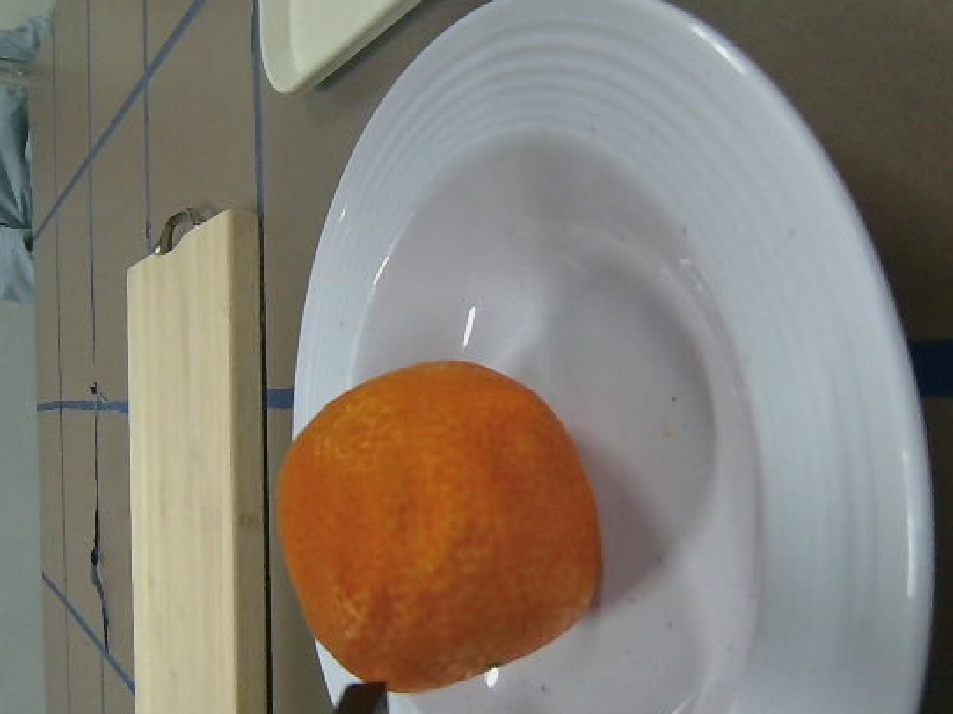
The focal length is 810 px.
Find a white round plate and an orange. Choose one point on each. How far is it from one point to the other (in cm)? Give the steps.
White round plate: pixel (586, 206), depth: about 18.1 cm
Orange: pixel (442, 531), depth: about 16.1 cm
Gap across the image: about 7.5 cm
Depth gap = 18.1 - 16.1 = 2.0 cm
Straight-line distance = sqrt(gap across the image^2 + depth gap^2) = sqrt(7.5^2 + 2.0^2) = 7.8 cm
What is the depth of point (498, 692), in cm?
22.3
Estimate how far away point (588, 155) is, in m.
0.17
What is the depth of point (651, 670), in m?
0.19
